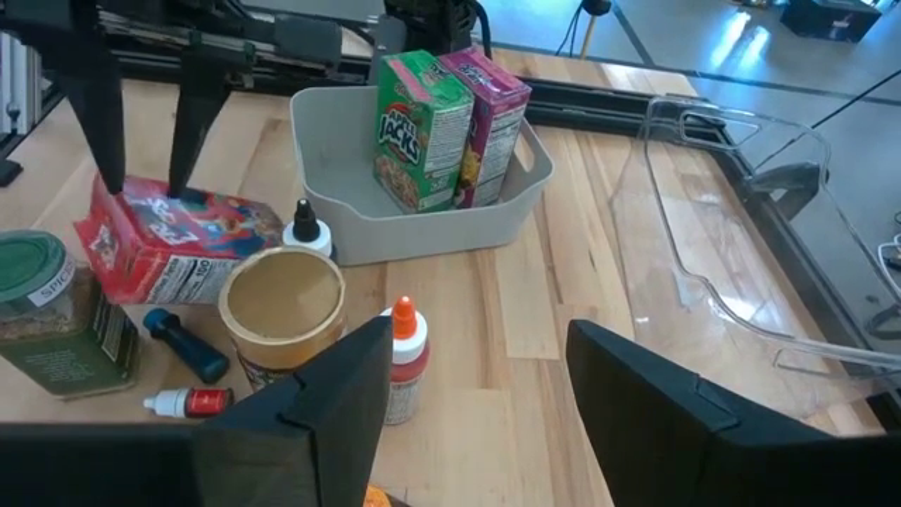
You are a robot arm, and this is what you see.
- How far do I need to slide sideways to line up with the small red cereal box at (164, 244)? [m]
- About 0.15 m to the left.
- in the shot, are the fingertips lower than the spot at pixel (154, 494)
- No.
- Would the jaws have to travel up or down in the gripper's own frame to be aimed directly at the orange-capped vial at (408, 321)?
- Shift down.
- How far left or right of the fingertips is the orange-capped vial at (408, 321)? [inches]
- Something like 1 in to the left.
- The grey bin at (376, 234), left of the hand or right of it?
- Left, no doubt.
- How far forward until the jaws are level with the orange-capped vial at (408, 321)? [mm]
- The orange-capped vial at (408, 321): 104 mm.
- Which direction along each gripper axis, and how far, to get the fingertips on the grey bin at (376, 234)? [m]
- Using the gripper's own axes, the move from the fingertips to the grey bin at (376, 234) is 0.07 m to the left, 0.05 m down and 0.24 m forward.
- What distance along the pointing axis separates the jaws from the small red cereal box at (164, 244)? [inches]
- Roughly 5 in.
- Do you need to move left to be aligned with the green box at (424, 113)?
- yes
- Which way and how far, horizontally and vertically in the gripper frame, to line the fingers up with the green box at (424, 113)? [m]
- It's 0.03 m to the left and 0.04 m up in the gripper's frame.
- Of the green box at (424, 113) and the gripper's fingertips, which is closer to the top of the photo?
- The green box at (424, 113) is nearer the top of the photo than the gripper's fingertips.
